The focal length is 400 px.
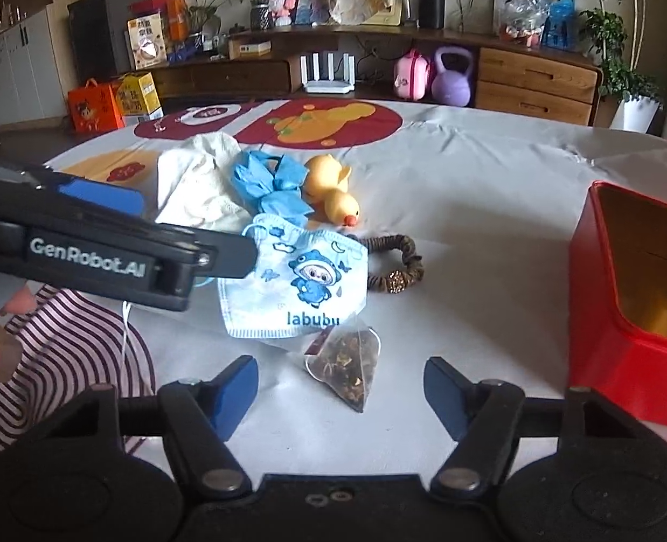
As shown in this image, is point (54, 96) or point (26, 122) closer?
point (54, 96)

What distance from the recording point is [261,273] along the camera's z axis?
0.781 feet

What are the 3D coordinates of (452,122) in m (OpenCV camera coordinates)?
(0.167, -0.210, 0.524)

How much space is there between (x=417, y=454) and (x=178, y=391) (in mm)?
134

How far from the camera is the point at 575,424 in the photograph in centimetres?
7.2

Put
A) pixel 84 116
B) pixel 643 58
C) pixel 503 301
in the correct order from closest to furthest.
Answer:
pixel 503 301 < pixel 643 58 < pixel 84 116

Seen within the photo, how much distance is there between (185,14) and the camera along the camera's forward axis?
187.3 centimetres

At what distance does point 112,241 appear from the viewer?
0.321ft

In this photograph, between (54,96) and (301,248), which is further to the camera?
(54,96)

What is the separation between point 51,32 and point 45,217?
10.072ft

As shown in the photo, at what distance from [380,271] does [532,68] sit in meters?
1.447

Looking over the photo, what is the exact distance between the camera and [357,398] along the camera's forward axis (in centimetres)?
20.3

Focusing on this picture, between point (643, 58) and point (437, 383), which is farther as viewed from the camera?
point (643, 58)

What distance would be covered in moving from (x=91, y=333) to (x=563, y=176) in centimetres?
49.0

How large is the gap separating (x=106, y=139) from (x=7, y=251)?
24.13 inches

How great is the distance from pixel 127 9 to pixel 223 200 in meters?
2.385

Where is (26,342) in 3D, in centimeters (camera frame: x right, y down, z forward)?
(-22.9, 5.3, 23.0)

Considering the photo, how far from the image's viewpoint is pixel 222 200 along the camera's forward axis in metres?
0.313

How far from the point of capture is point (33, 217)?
0.274 feet

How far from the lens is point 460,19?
1.526 meters

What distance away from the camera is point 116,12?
1.719 meters

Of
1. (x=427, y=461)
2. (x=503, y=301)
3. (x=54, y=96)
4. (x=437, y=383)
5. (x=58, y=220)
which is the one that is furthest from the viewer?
(x=54, y=96)

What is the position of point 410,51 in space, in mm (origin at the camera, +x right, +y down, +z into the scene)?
(321, -923, 1492)
